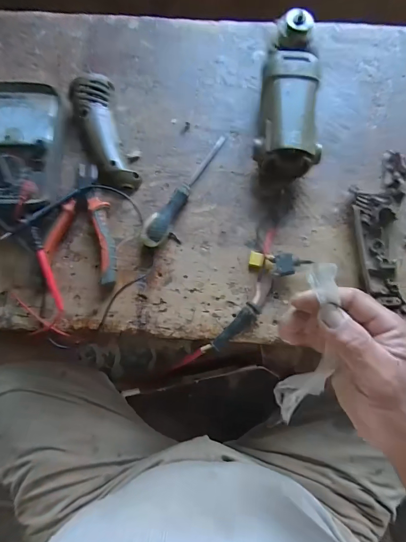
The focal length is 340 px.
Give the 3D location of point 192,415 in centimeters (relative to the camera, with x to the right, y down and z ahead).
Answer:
(-1.8, 25.4, 60.3)

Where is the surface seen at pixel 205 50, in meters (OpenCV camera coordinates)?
(0.004, -0.327, 0.511)

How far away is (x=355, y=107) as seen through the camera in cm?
47.4

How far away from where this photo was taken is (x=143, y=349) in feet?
3.462

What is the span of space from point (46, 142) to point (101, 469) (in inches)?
16.31

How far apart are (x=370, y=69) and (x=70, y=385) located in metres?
0.611

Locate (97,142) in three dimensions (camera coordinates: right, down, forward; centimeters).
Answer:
(-13.8, -16.7, 44.7)

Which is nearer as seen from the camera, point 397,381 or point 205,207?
point 397,381

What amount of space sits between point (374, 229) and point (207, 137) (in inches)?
9.60

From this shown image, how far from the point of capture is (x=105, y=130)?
0.452 m

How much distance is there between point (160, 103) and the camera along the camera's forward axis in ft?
1.590

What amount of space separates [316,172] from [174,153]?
0.190 metres

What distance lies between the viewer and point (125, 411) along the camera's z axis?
1.659 feet

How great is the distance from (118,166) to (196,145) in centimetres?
10.9

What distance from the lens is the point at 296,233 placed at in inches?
16.63

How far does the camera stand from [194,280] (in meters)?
0.413

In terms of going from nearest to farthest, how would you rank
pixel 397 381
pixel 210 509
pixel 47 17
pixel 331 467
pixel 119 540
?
pixel 397 381 < pixel 119 540 < pixel 210 509 < pixel 331 467 < pixel 47 17

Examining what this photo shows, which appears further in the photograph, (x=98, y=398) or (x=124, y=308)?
(x=98, y=398)

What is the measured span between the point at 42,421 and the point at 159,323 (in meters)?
0.211

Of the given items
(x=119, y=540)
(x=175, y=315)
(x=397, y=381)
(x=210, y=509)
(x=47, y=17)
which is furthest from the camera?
(x=47, y=17)

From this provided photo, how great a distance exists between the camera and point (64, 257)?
16.36 inches

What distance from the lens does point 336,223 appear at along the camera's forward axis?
1.414 ft
